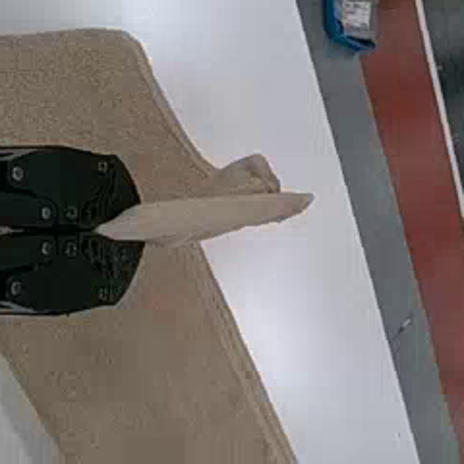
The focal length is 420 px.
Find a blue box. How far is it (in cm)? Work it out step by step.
Location: (345, 39)
Endpoints: (325, 25), (374, 25)
Apparent size = 374 - 325 = 49 px
Real size ~ 23.4 cm
Distance from the camera = focal length * real size / apparent size = 420 * 23.4 / 49 = 200.6 cm
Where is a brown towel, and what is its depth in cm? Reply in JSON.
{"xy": [145, 368], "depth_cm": 33.3}
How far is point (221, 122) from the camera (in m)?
0.412
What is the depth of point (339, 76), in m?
2.057
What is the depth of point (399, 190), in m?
2.422
